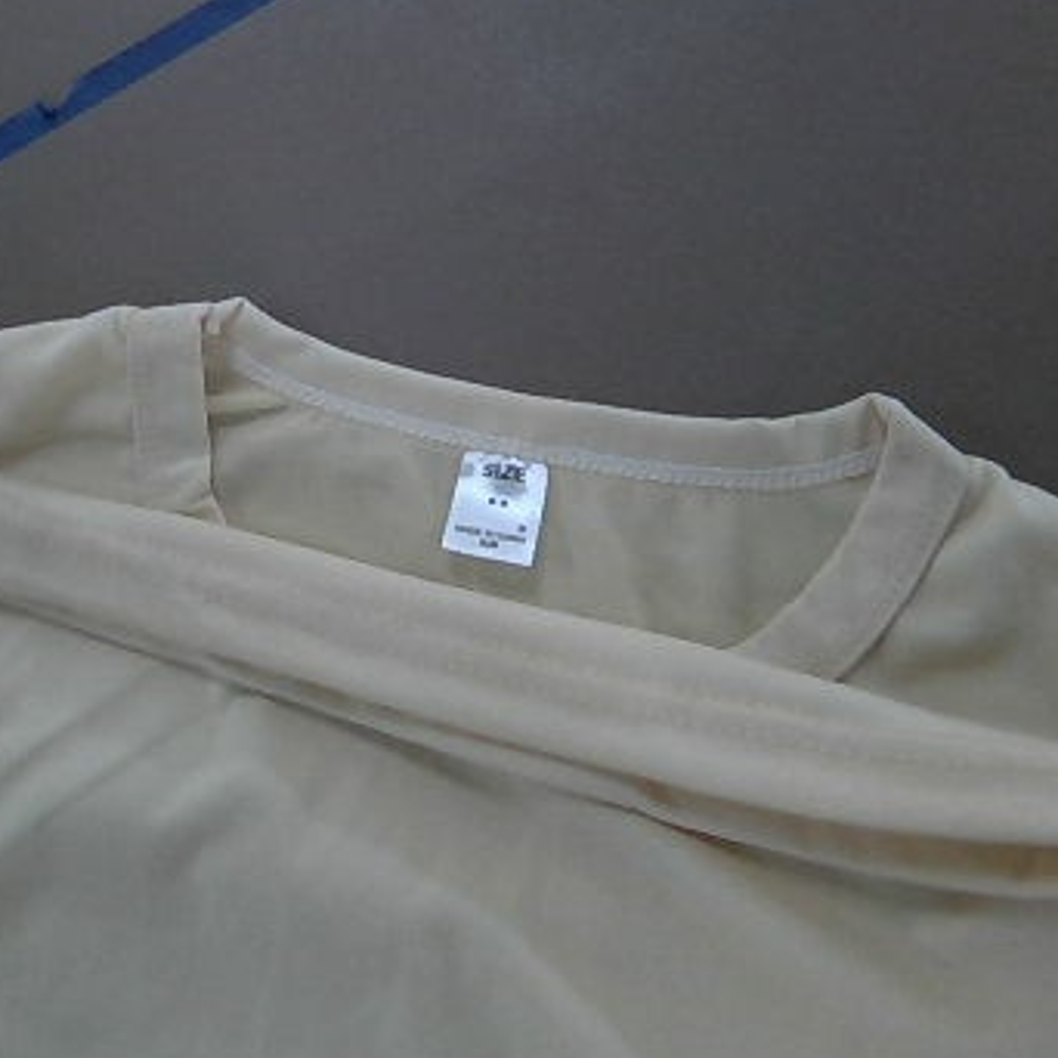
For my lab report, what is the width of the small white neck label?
0.8 inches

